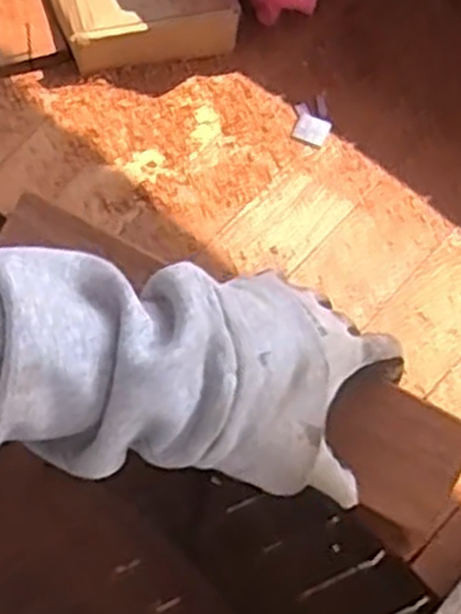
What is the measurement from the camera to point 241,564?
4.127 feet

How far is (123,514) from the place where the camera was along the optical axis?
50.18 inches

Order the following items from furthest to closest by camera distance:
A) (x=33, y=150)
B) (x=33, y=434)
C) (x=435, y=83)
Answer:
(x=435, y=83) → (x=33, y=150) → (x=33, y=434)

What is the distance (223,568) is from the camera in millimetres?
1254

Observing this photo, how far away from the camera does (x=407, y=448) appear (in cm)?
46.9

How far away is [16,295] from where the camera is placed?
36.1 cm

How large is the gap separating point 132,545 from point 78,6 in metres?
0.870

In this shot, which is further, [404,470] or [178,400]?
[404,470]

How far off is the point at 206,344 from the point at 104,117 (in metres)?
0.269

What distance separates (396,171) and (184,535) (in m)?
0.817

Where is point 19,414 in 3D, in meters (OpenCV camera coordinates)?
(-0.089, 0.045, 0.358)

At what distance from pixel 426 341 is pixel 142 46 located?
28.9 cm

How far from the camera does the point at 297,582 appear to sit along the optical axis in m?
1.242

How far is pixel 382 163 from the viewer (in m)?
0.601

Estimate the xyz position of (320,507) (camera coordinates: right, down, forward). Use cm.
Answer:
(13.0, 28.9, 128.3)

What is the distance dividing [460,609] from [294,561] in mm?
853

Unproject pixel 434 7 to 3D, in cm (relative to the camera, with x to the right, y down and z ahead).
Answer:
(17.4, -25.4, 69.4)

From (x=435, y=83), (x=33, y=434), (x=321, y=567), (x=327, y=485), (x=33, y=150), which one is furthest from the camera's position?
(x=321, y=567)

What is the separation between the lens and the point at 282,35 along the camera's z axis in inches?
25.77

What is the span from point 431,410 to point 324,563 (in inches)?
33.15

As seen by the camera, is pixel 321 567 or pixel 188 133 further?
pixel 321 567

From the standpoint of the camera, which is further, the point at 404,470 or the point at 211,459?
the point at 404,470

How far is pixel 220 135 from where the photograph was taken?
599 millimetres
